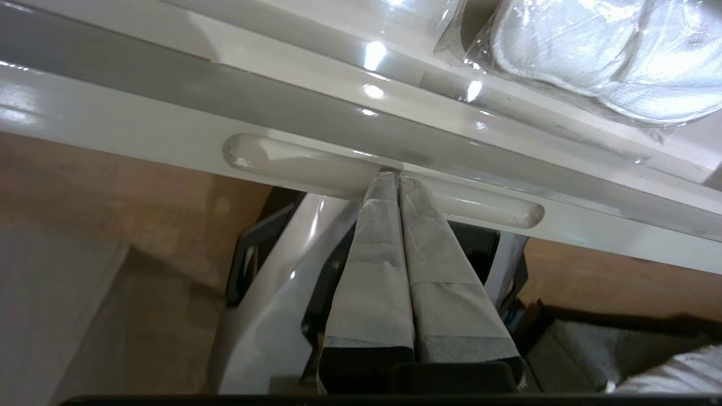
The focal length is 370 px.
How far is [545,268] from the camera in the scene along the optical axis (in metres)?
1.097

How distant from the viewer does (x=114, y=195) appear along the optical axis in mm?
751

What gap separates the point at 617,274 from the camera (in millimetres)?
1188

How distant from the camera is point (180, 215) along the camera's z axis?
0.800 m

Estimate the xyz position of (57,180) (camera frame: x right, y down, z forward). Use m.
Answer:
(-0.599, -0.054, 0.716)

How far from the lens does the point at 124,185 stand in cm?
74.3

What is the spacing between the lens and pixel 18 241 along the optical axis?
2.412ft

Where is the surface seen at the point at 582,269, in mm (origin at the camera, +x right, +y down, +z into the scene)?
(685, 189, 1129)

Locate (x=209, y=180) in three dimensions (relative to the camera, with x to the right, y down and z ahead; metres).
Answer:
(-0.321, -0.059, 0.771)

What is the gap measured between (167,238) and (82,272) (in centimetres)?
18.0

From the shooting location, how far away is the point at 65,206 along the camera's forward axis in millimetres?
744

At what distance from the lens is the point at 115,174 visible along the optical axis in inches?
28.63

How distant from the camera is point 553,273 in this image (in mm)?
1107
